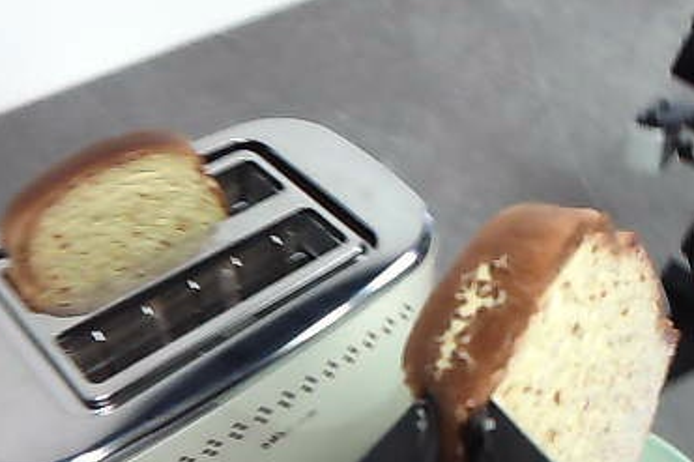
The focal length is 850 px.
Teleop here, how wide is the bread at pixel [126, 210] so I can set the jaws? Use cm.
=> 6.7 centimetres.
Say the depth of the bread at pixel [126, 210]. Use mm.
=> 410 millimetres.
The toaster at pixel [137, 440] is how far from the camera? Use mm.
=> 353 millimetres.
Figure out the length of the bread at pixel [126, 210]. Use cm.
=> 10.0 centimetres.
